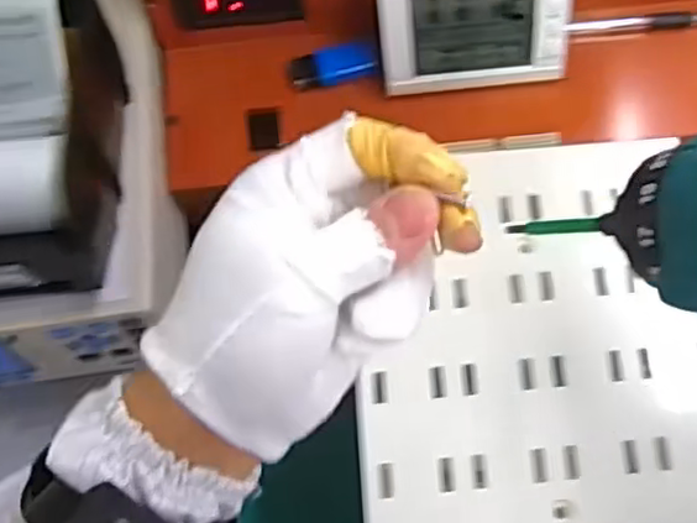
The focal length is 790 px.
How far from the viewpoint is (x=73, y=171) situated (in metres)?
0.429

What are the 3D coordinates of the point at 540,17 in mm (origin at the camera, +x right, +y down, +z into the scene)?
(114, -145, 459)

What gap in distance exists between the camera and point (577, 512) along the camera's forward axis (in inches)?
13.45

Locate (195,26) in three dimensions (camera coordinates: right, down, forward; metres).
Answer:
(-0.092, -0.144, 0.502)

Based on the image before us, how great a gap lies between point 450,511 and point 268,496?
18.5cm

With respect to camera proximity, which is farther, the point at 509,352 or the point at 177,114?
the point at 177,114

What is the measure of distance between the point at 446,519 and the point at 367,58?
0.966 feet

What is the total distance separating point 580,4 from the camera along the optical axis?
1.665 feet

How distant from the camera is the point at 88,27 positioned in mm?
435

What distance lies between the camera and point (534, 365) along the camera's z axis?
0.364 meters

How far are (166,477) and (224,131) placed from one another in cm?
28.7

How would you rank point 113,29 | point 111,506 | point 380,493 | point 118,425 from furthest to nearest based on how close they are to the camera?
point 113,29
point 380,493
point 118,425
point 111,506

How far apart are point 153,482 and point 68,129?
0.740ft

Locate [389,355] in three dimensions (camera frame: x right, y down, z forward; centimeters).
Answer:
(2.0, 4.5, 37.1)

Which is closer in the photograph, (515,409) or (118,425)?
(118,425)

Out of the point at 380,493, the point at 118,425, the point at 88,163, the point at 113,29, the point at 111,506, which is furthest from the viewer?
the point at 113,29

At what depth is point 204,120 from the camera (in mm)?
512

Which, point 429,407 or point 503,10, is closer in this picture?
point 429,407

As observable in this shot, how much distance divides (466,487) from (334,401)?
0.091 m

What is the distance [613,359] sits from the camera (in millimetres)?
362

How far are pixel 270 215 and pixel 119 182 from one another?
21.5 cm

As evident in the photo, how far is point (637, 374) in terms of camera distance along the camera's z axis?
358mm

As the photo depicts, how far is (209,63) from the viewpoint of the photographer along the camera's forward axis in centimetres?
50.7
